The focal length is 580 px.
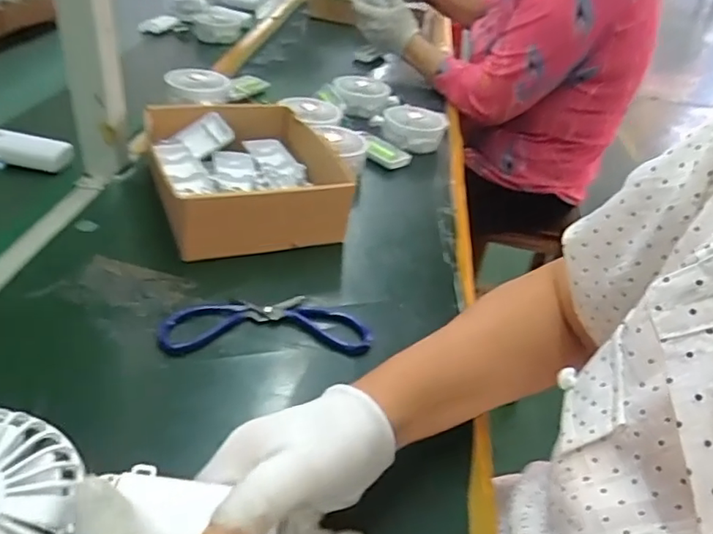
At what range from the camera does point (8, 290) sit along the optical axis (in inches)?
18.80

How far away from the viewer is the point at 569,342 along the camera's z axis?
0.416m

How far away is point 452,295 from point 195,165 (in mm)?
318

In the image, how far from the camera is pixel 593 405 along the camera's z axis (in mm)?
278

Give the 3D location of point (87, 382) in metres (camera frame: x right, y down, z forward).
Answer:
(-0.194, 0.083, 0.417)

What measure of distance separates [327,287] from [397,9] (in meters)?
0.744

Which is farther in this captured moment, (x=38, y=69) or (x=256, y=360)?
(x=38, y=69)

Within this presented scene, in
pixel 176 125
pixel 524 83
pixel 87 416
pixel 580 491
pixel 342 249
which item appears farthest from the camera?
pixel 524 83

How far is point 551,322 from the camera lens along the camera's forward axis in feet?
1.361

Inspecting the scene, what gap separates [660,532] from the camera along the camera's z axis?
0.214 m

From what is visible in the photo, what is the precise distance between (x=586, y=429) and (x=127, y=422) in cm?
30.2

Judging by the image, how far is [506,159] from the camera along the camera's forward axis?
41.61 inches

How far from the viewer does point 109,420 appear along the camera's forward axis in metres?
0.402

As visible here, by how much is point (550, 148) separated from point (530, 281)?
0.645 m

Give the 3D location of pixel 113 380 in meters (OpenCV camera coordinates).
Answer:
(-0.178, 0.083, 0.423)

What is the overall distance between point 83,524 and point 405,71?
102.6 cm

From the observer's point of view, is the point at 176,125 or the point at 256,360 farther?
the point at 176,125

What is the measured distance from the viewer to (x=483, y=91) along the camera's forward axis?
0.989 meters

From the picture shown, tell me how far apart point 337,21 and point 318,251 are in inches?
38.27

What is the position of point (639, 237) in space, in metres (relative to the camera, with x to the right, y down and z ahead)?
(0.160, -0.017, 0.327)

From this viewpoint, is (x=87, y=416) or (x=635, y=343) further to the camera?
(x=87, y=416)

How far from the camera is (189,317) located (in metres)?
0.479

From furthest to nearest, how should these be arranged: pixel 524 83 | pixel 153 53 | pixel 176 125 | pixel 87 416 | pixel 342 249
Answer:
pixel 153 53 → pixel 524 83 → pixel 176 125 → pixel 342 249 → pixel 87 416
